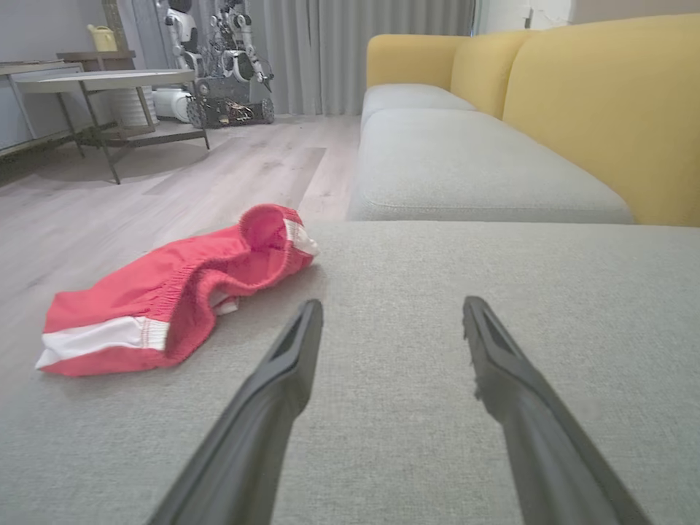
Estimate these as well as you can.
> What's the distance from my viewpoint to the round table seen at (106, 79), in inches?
Roughly 68.2 in from the viewpoint.
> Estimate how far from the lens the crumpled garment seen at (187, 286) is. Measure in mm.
The crumpled garment seen at (187, 286) sits about 292 mm away.
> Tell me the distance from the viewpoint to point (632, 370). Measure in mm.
233 mm or so.
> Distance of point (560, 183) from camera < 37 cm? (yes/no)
No
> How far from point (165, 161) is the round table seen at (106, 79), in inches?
Roughly 21.4 in in a straight line.
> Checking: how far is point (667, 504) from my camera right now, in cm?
Approximately 16.5 cm.
